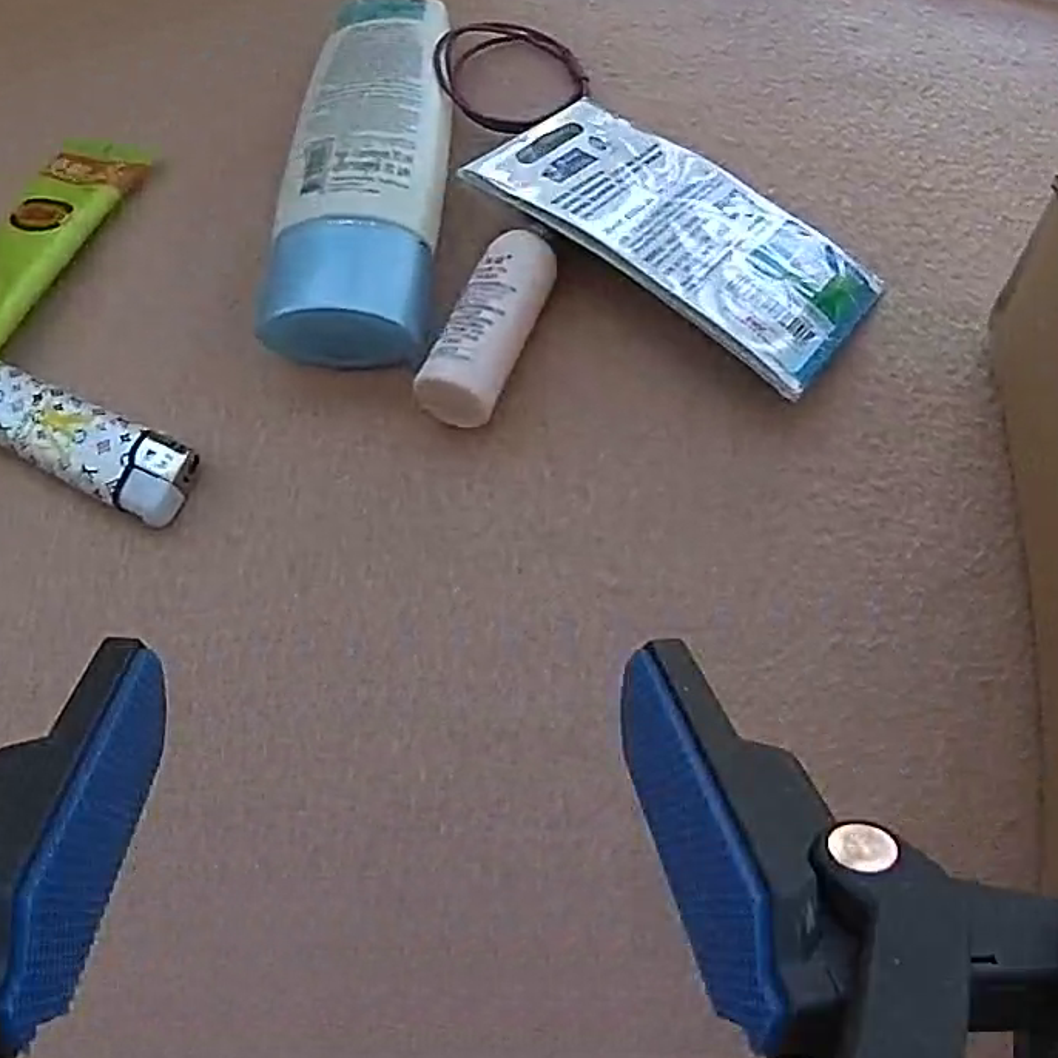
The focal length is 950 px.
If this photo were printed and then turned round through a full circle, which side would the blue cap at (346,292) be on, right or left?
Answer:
Left.
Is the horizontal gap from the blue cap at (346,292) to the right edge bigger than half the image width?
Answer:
Yes.
